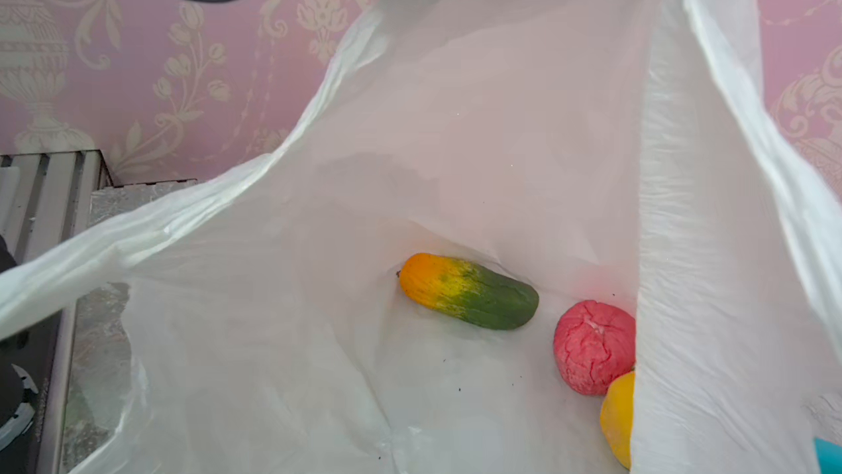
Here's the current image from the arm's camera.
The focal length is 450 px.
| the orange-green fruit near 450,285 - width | 48 millimetres. |
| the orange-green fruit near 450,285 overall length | 123 millimetres. |
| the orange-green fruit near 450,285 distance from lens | 388 millimetres. |
